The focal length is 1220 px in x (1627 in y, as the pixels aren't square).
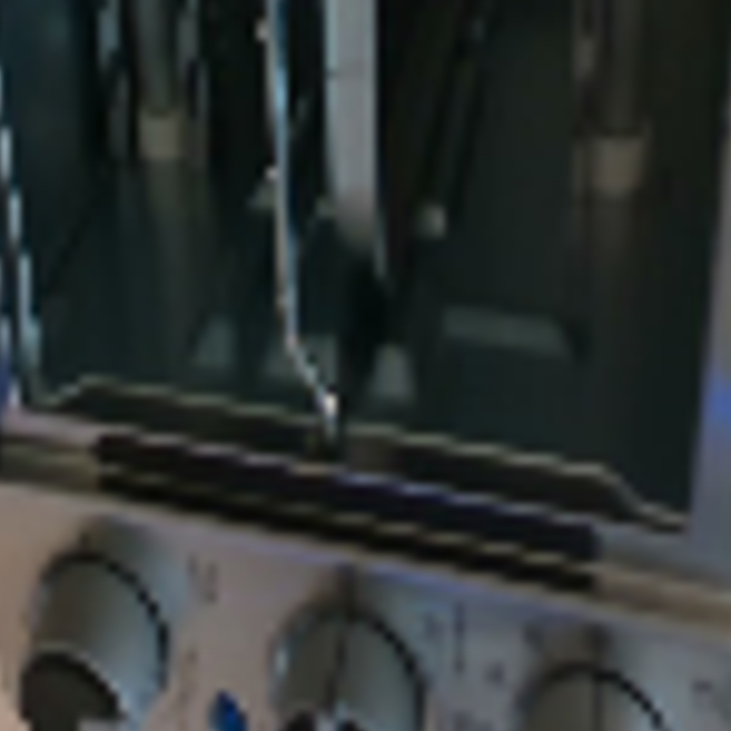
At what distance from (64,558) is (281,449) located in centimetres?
6.2

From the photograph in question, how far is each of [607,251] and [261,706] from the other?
0.13m

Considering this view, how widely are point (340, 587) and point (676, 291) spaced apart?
10.5cm

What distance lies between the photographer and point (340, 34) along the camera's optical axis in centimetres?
27.5

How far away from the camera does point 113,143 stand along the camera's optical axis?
366mm

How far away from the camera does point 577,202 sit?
349 mm

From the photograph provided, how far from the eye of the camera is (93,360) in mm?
310

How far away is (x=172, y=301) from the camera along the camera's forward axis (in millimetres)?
324

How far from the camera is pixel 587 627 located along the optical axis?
0.28 metres

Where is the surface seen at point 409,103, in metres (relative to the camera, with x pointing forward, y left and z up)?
(0.367, -0.013, 0.059)

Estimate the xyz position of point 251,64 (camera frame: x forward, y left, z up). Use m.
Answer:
(0.366, 0.034, 0.068)

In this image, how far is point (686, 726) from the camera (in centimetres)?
28.6

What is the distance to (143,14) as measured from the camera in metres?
0.35

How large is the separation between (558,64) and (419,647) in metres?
0.17

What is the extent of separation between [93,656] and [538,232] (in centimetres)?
14.8

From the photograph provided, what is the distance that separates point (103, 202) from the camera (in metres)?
0.35

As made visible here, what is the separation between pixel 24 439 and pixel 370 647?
0.10 m

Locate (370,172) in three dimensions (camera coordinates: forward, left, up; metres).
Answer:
(0.290, -0.001, 0.034)
